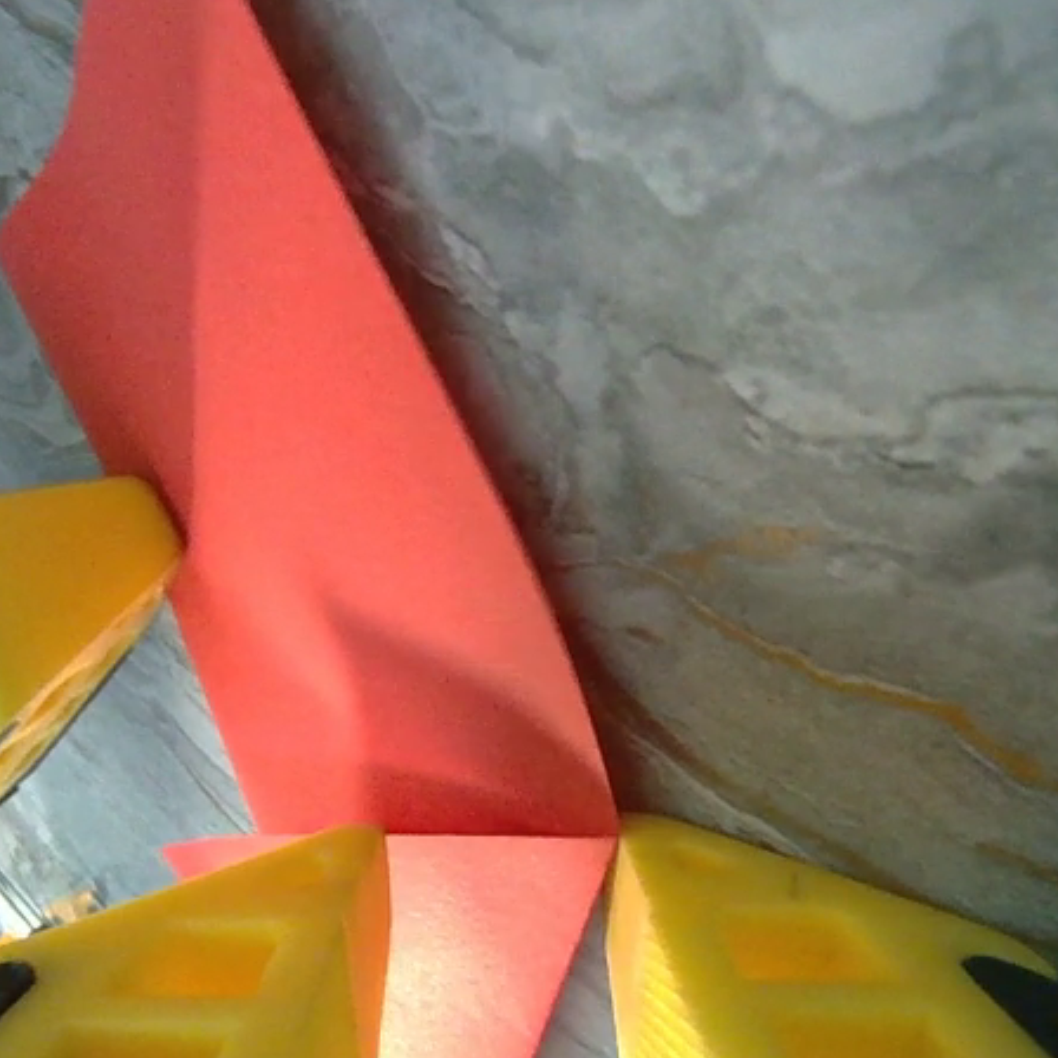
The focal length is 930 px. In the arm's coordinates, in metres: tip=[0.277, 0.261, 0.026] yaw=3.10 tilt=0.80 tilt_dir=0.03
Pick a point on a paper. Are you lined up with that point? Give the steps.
Paper: pixel (319, 537)
Where the gripper would land if lowered straight down: (557, 815)
Offset right in the picture: about -0.037 m
Offset up in the picture: about 0.020 m
Picture right, in the arm's axes = (cos(yaw), sin(yaw)) = (cos(3.10), sin(3.10)) = (-0.999, 0.042)
Picture up, in the arm's axes = (-sin(yaw), cos(yaw)) = (-0.042, -0.999)
Move = offset right * picture right + offset up * picture up = -0.037 * (-0.999, 0.042) + 0.020 * (-0.042, -0.999) = (0.036, -0.022) m
Goal = tip + move = (0.277, 0.261) + (0.036, -0.022) = (0.313, 0.239) m
Length of the move = sqrt(0.036^2 + (-0.022)^2) = 0.042 m
Lined up (within 0.02 m)? 0.042 >= 0.02, so no
